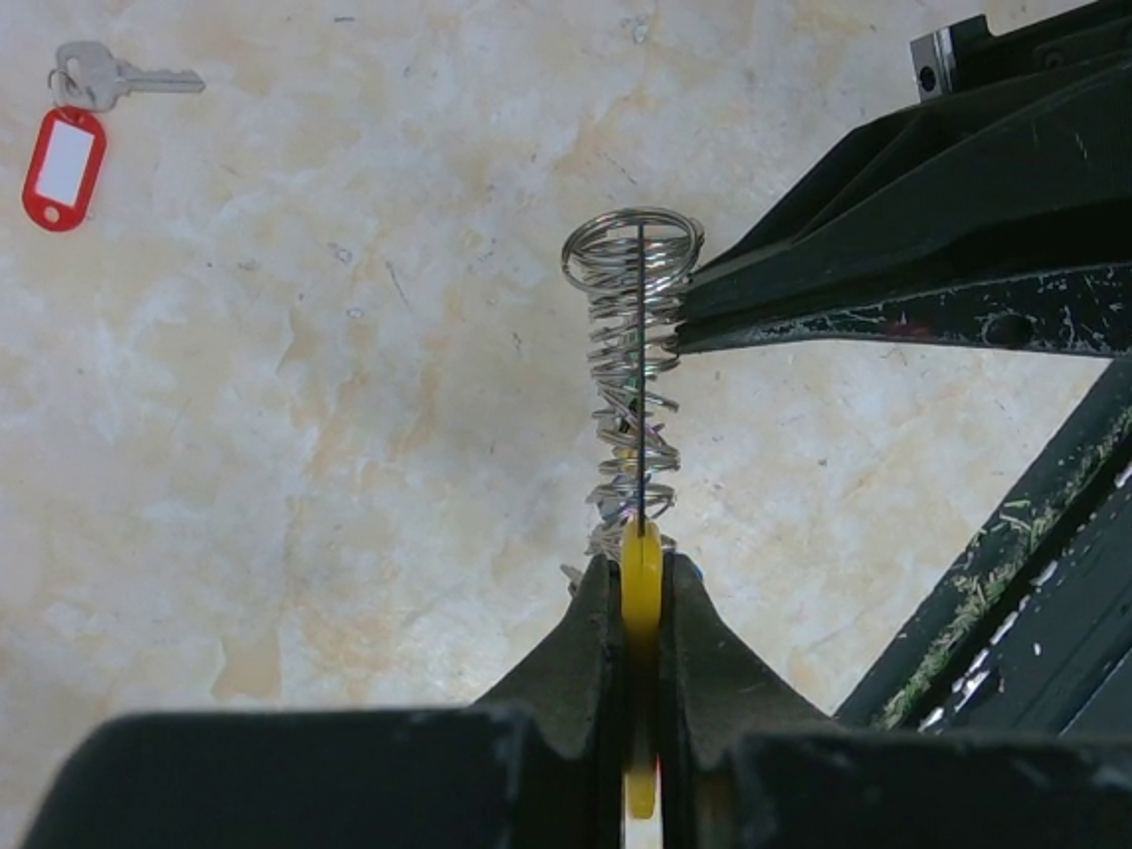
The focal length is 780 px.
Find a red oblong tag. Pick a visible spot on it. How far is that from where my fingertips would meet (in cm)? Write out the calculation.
Where the fingertips would meet: at (648, 575), depth ≈ 14.9 cm
Red oblong tag: at (68, 157), depth ≈ 30.1 cm
Ahead = object depth - fingertip depth = 30.1 - 14.9 = 15.2 cm
Right of the fingertips ≈ -22.7 cm
Down from the fingertips ≈ -14.4 cm
Total distance = √(ahead² + right² + down²) = √(15.2² + (-22.7)² + (-14.4)²) = 30.9 cm
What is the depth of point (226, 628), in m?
0.343
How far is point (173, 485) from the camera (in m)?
0.330
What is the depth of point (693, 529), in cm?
35.9
